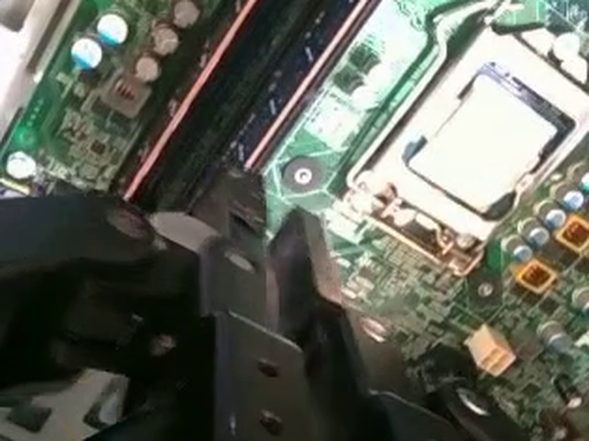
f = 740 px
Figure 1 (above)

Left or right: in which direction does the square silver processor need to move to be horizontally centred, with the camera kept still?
left
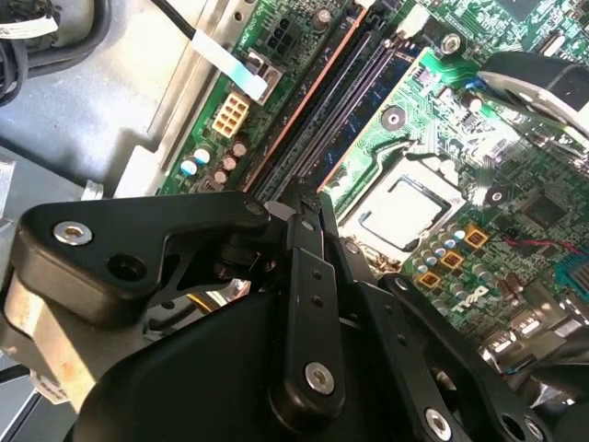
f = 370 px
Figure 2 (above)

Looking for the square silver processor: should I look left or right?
right
